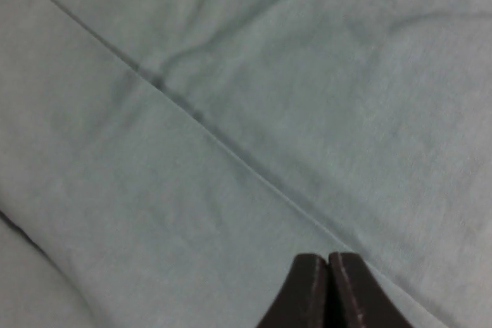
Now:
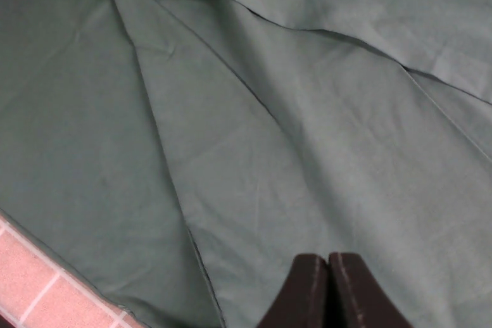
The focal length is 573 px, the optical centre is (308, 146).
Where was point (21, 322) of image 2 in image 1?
out of view
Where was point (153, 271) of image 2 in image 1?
out of view
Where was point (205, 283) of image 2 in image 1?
out of view
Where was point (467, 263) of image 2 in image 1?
out of view
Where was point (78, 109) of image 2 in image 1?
out of view
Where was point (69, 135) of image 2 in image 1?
out of view
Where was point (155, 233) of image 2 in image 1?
out of view
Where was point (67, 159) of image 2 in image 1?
out of view
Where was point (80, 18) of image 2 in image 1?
out of view
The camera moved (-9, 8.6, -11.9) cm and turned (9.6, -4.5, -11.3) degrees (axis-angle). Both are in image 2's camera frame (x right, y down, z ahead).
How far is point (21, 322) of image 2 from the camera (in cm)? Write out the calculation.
Same point in image 1: out of view, so can't triangulate
Depth by eye ≈ 35.8 cm
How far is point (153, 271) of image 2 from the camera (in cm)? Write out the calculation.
Same point in image 1: out of view, so can't triangulate
Depth by eye ≈ 36.2 cm
